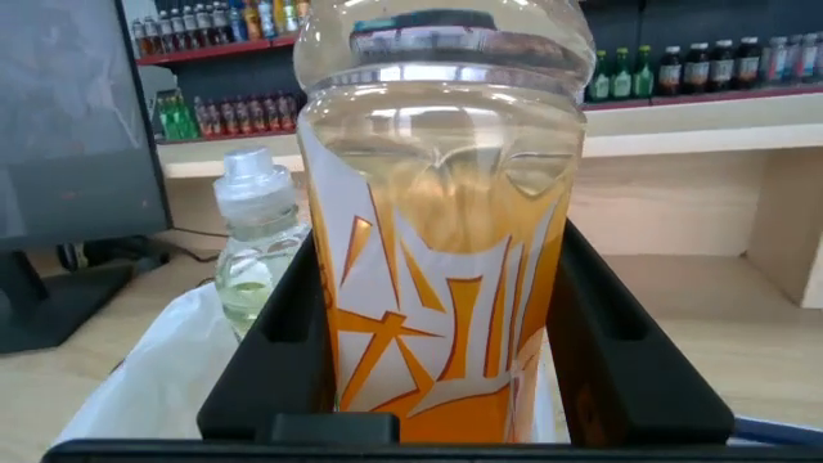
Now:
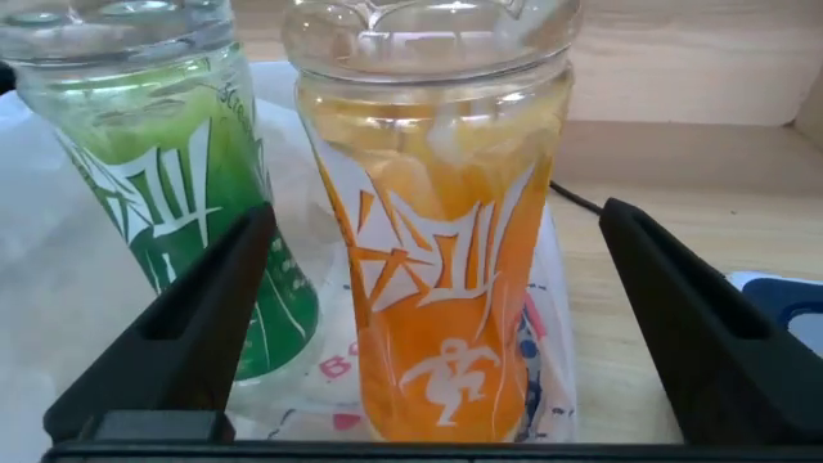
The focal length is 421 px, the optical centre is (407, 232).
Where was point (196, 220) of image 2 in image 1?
hidden
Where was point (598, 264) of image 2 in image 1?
hidden
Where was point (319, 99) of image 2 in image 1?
moved
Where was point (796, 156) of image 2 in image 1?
[749, 285]
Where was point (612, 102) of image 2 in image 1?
[596, 239]
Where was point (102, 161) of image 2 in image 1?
hidden
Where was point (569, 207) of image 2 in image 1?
hidden
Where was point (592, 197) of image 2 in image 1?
hidden
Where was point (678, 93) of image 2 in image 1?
[648, 232]
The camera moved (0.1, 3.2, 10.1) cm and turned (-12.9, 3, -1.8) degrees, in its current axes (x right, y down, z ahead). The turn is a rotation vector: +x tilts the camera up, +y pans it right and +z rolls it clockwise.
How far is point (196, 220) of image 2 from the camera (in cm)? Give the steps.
Match in image 1: hidden, so can't triangulate
Estimated depth ≈ 14.7 cm
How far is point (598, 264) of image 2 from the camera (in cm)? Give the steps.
Match in image 1: hidden, so can't triangulate
Estimated depth ≈ 26.9 cm
